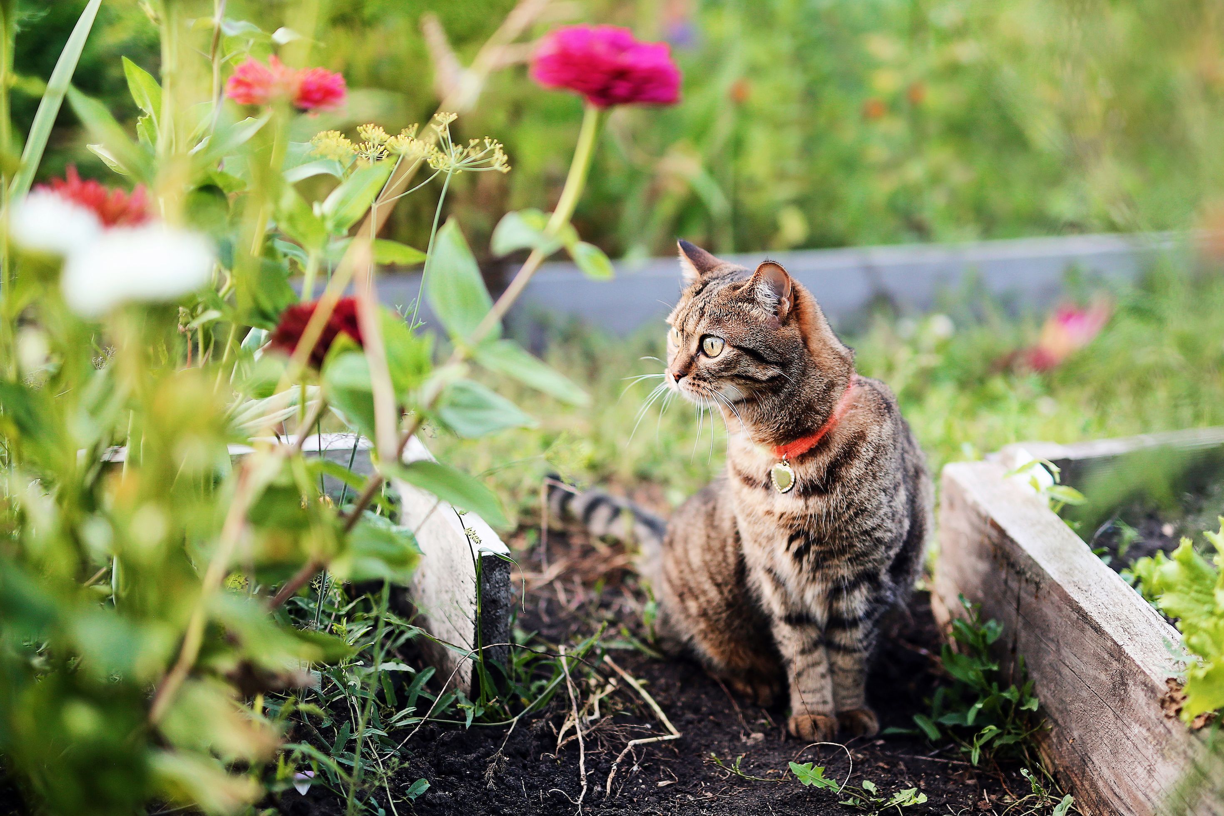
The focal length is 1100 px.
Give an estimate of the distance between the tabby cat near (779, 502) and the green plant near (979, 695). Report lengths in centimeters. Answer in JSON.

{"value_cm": 23.1}

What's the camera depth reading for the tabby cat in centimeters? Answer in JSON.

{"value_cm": 88.4}

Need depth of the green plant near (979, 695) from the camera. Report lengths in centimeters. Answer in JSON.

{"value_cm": 89.9}

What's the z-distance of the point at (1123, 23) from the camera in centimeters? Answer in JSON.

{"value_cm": 59.3}

